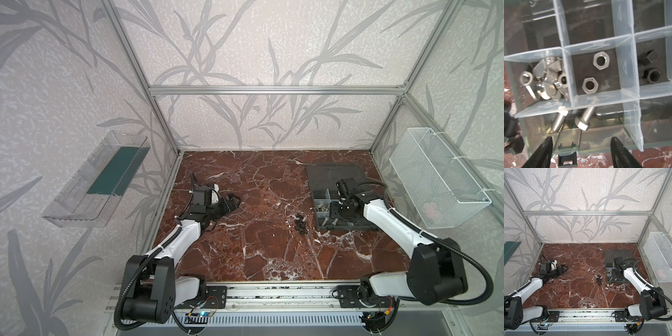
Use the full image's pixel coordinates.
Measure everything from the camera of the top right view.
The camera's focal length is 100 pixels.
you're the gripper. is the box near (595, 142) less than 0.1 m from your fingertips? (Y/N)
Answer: Y
